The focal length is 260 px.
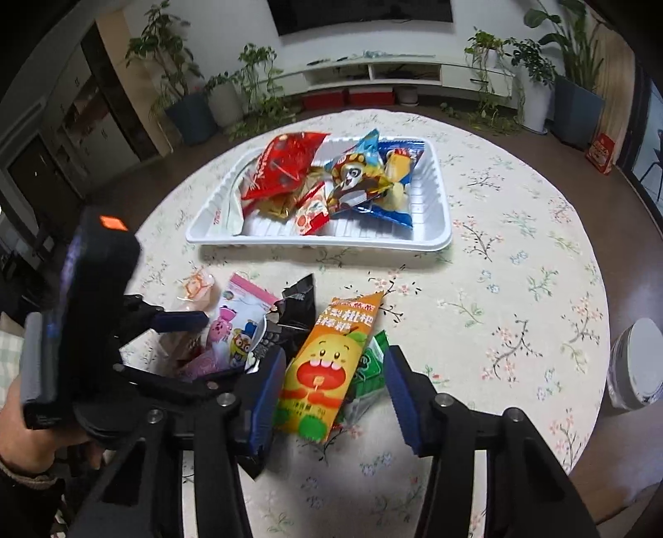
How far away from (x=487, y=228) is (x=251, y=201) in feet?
0.86

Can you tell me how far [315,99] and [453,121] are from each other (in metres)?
1.11

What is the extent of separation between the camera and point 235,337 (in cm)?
17.0

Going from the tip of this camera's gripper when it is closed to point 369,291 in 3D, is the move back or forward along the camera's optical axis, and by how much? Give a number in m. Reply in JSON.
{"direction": "forward", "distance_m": 0.079}

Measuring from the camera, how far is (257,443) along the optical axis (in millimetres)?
67

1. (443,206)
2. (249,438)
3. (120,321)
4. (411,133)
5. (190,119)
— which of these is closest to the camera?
(249,438)

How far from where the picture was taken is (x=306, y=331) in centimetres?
17.3

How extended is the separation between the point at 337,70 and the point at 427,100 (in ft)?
2.52

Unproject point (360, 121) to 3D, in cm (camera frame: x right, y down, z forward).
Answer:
(5.2, -30.7, 39.6)

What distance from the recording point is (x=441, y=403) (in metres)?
0.07

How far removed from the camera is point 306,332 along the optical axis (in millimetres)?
172

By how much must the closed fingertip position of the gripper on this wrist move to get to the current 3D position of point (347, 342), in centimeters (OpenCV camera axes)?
(0.8, -0.4, 1.5)

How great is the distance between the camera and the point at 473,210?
23.6 centimetres

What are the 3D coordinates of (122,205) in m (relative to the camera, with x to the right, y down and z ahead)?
(-2.089, -0.812, 1.787)

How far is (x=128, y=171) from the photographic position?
95.71 inches

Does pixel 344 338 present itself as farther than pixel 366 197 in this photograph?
No

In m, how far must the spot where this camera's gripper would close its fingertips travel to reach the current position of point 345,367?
0.009

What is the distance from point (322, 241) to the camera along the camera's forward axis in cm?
20.7

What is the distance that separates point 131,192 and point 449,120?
293.7 centimetres

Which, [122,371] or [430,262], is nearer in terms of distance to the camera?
[122,371]

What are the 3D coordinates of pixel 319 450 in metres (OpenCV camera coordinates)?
(-0.009, 0.111, 0.146)

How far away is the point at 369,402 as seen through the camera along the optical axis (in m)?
0.15

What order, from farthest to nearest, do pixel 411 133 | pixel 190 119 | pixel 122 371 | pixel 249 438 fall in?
pixel 190 119, pixel 411 133, pixel 122 371, pixel 249 438

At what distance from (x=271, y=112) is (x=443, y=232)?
208.1cm

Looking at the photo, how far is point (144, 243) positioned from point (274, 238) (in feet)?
0.94

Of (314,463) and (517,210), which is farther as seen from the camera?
(517,210)

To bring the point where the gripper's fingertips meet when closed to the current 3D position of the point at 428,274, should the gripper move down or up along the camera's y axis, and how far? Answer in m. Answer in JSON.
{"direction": "up", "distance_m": 0.047}
